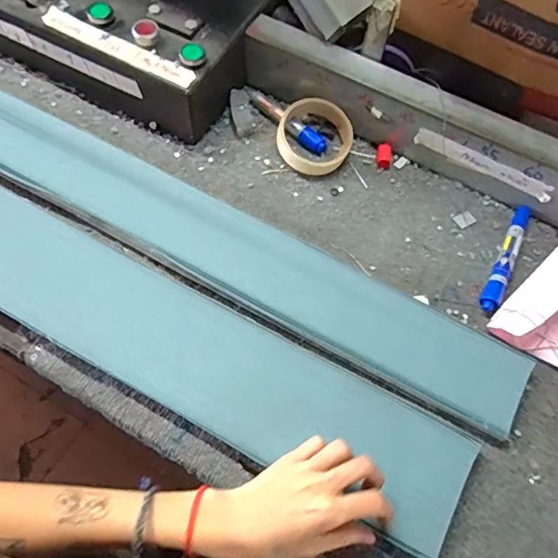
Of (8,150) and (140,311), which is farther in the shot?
(8,150)

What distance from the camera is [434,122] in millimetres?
545

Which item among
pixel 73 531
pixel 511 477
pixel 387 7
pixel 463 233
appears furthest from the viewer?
pixel 463 233

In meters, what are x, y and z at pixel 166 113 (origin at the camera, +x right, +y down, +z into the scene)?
(-0.127, -0.186, 0.577)

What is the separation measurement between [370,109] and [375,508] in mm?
409

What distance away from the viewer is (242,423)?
456mm

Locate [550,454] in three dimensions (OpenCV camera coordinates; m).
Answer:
(0.247, 0.159, 0.466)

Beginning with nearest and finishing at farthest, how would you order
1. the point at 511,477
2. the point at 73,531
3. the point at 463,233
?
the point at 73,531
the point at 511,477
the point at 463,233

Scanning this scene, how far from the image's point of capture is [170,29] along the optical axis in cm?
56.1

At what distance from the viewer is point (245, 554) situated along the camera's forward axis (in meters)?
0.37

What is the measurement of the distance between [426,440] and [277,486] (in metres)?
0.14

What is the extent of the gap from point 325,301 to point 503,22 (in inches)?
13.15

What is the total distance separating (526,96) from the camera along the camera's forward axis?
0.57m

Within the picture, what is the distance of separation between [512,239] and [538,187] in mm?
60

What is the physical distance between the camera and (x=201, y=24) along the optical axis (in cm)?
57.2

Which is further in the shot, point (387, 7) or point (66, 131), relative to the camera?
point (66, 131)

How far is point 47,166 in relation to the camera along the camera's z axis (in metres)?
0.55

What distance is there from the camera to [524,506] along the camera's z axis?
44.4 cm

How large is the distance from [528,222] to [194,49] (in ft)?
1.35

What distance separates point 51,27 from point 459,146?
463 mm

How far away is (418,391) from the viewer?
18.72 inches

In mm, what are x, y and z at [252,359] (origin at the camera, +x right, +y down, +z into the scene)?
(-25, 75, 480)

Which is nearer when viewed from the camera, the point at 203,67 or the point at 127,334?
the point at 127,334
